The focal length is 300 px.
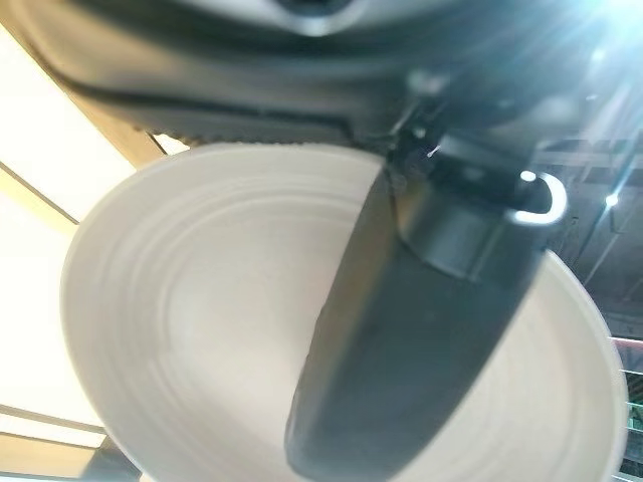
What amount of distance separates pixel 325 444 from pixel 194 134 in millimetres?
67

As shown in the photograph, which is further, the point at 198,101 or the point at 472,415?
the point at 472,415

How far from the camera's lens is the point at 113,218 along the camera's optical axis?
0.064 m

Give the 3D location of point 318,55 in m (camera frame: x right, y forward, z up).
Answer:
(-0.003, 0.048, 0.032)

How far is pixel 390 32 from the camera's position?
0.153 ft

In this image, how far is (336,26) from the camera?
46 mm

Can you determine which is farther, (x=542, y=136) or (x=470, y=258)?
(x=542, y=136)

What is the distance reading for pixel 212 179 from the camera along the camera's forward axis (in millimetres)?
61

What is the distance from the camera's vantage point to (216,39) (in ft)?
0.156

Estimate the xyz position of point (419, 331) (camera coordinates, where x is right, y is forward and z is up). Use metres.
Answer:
(0.014, 0.053, -0.013)

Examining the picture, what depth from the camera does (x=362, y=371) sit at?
0.056m

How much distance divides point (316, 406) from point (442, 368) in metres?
0.025

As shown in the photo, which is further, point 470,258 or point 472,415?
point 472,415

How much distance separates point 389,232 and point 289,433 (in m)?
0.051

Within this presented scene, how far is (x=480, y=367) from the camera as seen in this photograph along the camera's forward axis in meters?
0.057

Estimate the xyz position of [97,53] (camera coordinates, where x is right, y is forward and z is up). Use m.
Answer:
(-0.041, 0.051, 0.034)

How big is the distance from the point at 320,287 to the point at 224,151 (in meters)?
0.038

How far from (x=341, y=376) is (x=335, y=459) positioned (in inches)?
0.92

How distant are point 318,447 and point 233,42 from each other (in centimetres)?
7.6

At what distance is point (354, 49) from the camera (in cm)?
4.8

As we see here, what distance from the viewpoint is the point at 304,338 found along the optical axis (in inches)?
3.31
